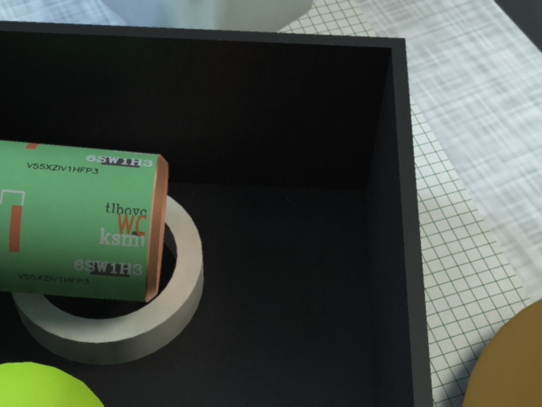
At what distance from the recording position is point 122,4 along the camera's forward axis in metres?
0.643

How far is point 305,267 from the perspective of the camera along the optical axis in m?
0.537

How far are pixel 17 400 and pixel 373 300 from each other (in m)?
0.217

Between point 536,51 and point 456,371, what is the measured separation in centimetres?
25.6

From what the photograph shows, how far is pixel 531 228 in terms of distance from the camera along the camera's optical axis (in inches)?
22.13

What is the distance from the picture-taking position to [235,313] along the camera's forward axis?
51.8cm

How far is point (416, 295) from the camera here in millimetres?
391

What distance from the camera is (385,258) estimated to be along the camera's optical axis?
0.465m

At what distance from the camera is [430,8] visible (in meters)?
0.674

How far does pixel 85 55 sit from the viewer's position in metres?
0.488

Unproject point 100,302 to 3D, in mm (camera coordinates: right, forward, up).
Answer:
(-92, 520, -53)

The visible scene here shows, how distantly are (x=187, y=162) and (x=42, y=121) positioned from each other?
0.084 metres

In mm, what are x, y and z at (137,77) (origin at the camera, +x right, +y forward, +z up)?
(-69, 500, 65)

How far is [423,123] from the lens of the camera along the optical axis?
60.8cm

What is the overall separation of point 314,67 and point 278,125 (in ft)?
0.160

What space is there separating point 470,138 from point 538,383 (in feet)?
0.571

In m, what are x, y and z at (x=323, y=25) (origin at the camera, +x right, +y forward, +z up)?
(0.036, 0.659, 0.122)
